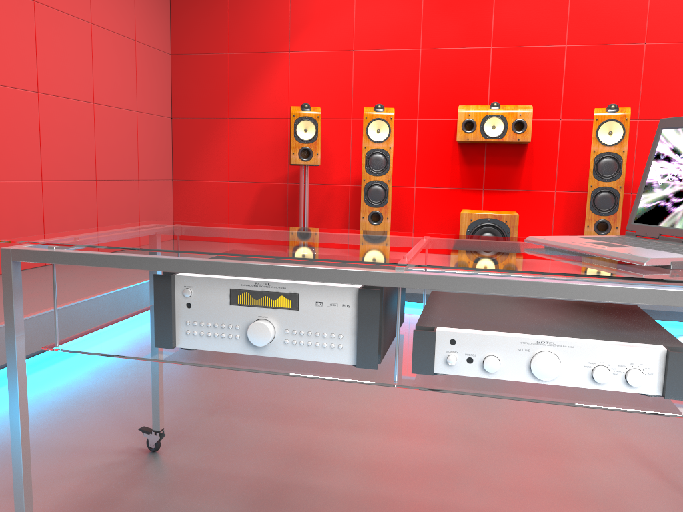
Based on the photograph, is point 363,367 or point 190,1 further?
point 190,1

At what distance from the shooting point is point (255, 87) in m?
4.62

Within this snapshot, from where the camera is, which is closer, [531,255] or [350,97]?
[531,255]

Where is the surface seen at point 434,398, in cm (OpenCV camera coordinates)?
(35, 54, 224)

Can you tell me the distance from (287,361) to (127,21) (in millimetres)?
3831

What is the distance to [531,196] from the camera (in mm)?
4250

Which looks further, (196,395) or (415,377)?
(196,395)

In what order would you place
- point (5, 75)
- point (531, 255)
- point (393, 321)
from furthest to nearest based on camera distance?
point (5, 75) → point (393, 321) → point (531, 255)

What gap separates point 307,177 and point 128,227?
271cm

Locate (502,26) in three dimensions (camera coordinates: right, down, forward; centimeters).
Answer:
(113, -161, 415)

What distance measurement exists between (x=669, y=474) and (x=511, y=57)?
10.5 feet

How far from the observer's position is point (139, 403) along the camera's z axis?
2.13m

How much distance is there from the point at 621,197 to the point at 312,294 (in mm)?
3133

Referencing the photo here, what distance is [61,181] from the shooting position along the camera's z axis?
3602mm

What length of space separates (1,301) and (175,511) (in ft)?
5.27

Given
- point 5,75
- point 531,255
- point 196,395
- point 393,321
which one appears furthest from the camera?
point 5,75

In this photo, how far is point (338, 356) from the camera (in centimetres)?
106

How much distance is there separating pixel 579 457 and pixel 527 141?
8.70 ft

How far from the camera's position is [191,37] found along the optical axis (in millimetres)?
4691

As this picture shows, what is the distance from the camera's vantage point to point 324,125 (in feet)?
14.9

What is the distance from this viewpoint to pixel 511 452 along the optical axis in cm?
182

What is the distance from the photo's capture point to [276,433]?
1.91 meters

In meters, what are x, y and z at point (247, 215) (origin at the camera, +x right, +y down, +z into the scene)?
(-0.76, -0.33, 4.77)
